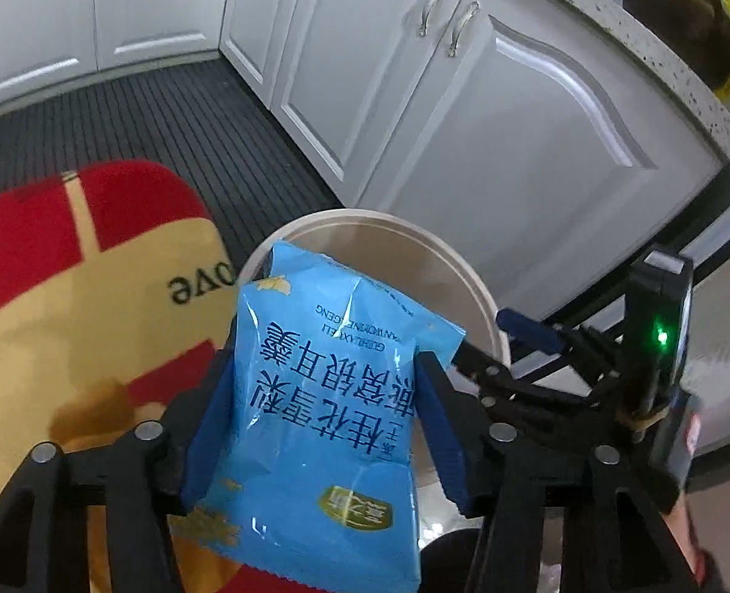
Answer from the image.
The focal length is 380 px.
The camera's distance to the spot at pixel 76,38 comes out to 0.69 m.
The distance from the camera to the spot at pixel 210,21 is 0.98 m.
Looking at the spot at pixel 542,438 and the spot at pixel 104,181, what sits nearer the lens is the spot at pixel 542,438.
The spot at pixel 181,184 sits 0.24 m from the camera.
From where the picture was taken, the spot at pixel 88,377 is about 0.16 m away.
The estimated depth of the spot at pixel 226,26 from the camera is 1.00 m.
Taking depth into account, the spot at pixel 210,21 and the spot at pixel 542,438 are 1.45 m apart.
